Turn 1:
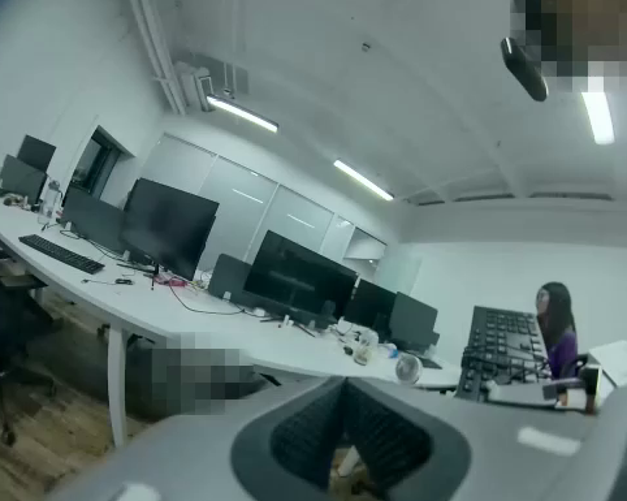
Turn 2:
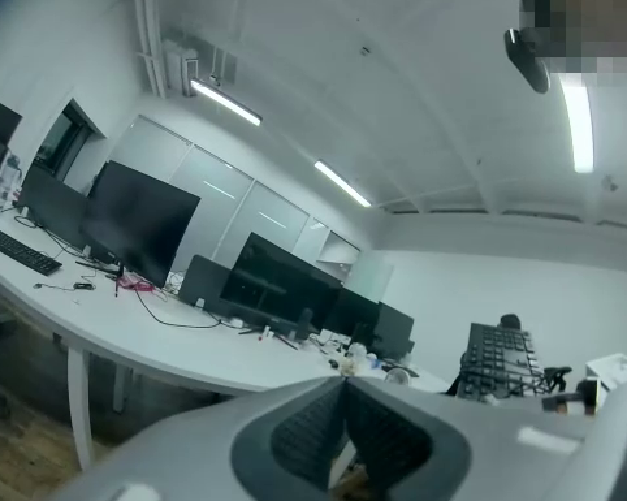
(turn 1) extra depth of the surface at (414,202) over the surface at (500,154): 2.64m
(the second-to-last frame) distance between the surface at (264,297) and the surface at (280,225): 2.74m
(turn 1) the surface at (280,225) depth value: 3.71m
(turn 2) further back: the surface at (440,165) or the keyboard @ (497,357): the surface at (440,165)
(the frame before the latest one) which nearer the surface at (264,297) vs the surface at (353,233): the surface at (264,297)
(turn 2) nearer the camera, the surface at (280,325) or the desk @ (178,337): the desk @ (178,337)
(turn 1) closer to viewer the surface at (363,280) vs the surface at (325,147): the surface at (363,280)
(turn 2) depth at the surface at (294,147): 3.75m
